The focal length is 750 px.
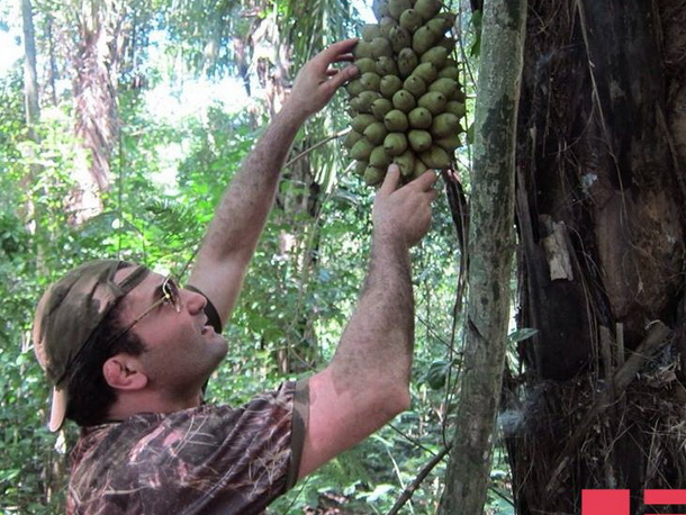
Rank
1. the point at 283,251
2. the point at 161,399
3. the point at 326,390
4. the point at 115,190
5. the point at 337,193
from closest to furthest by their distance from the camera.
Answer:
the point at 326,390 < the point at 161,399 < the point at 337,193 < the point at 283,251 < the point at 115,190

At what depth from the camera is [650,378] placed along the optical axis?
1633 mm

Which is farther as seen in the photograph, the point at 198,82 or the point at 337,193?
the point at 198,82

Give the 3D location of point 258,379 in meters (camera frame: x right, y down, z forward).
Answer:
(-0.58, 0.83, 5.10)

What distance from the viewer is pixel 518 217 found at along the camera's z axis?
69.3 inches

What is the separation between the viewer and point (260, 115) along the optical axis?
822 centimetres

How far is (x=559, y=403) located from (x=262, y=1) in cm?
660

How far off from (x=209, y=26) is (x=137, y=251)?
5.11 meters

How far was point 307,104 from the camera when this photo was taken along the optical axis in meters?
1.90

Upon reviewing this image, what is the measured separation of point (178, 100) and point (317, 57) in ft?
46.0

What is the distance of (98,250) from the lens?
4.40 m

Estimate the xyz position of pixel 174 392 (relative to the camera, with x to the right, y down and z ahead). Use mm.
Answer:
(-382, 308, 1686)

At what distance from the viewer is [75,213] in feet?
19.2

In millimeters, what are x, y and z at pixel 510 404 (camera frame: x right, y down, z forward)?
(394, 347, 1803)

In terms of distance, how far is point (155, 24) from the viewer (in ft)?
41.9

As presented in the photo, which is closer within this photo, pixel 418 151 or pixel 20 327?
pixel 418 151

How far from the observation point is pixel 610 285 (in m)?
1.68

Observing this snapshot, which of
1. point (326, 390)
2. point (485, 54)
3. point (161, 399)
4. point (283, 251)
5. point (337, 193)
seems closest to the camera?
point (485, 54)

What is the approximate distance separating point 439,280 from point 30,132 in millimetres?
4884

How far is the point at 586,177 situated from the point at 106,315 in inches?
43.5

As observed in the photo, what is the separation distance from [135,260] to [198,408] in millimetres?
3015

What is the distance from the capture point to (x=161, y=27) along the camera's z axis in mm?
12783

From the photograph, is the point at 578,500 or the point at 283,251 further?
the point at 283,251
